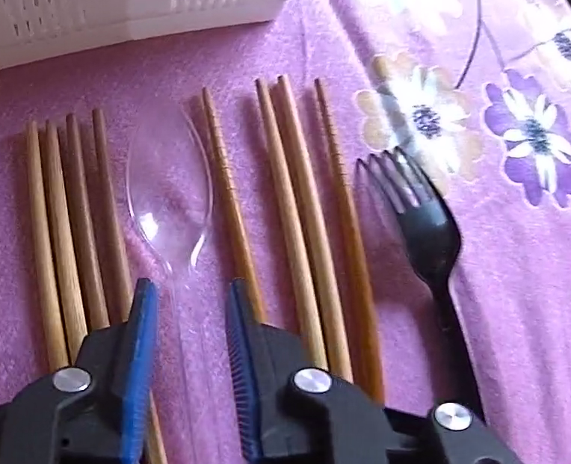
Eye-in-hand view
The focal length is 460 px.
Which one is closer to the lens, the spot at column 132, row 112 or the spot at column 568, row 299, in this image? The spot at column 132, row 112.
Quick one: depth of the spot at column 146, row 268? Roughly 14.3 centimetres.
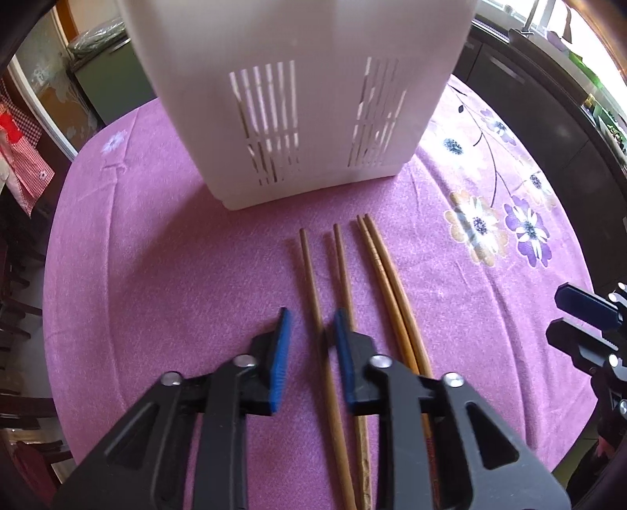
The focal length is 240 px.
Which one is closer to the lens, the spot at column 151, row 150 or the spot at column 496, row 337, in this image? The spot at column 496, row 337.
Quick one: depth of the spot at column 434, row 75? Roughly 7.9 centimetres.
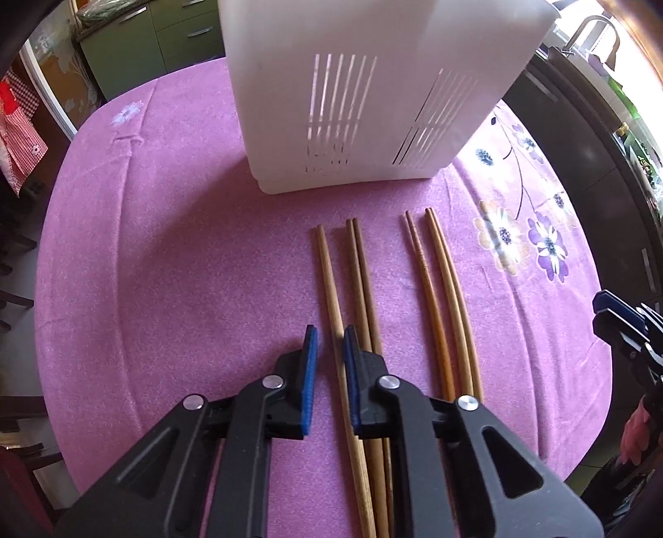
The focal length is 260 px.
Which one is closer to the lens, the spot at column 157, row 288 or the spot at column 527, row 195, in this image? The spot at column 157, row 288.
Quick one: depth of the spot at column 159, row 336? Roughly 12.1 centimetres.
